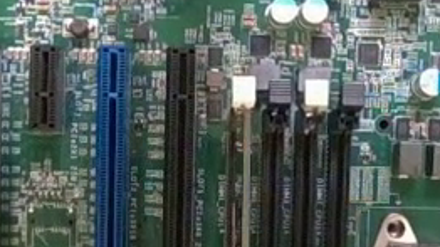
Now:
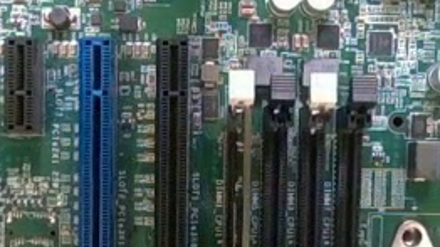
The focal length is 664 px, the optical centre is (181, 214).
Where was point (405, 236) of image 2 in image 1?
[390, 227]
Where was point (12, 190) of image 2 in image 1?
[34, 183]
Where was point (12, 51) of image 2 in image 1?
[38, 57]
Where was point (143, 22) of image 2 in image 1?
[155, 32]
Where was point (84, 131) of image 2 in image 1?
[101, 130]
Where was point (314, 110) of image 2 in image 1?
[308, 112]
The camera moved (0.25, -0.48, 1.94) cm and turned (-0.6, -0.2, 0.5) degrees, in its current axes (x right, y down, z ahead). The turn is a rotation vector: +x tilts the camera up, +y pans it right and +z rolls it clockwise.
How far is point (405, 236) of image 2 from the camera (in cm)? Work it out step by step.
Same point in image 1: (390, 227)
Lens distortion: small
With the camera's turn undone = (390, 227) rotated by (0.6, 0.2, -0.5) degrees = (393, 218)
Parallax in y = 218 - 236 = -18 px
Pixels from centre = 218 - 214 = 4 px
Depth = (focal length × move down - pixels from centre × move ahead) / parallax = (664 × (-0.48) - 4 × 1.94) / (-18) = (-318.72 - 7.76) / (-18) = -326.48 / (-18) = 18.1 cm
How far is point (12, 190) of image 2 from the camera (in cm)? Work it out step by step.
Same point in image 1: (34, 183)
Lens distortion: small
With the camera's turn undone = (34, 183) rotated by (0.6, 0.2, -0.5) degrees = (36, 177)
Parallax in x = 36 - 12 = 24 px
Pixels from centre = 36 - 181 = -145 px
Depth = (focal length × move right - pixels from centre × move ahead) / parallax = (664 × 0.25 - (-145) × 1.94) / 24 = (166 - (-281.3)) / 24 = 447.3 / 24 = 18.6 cm
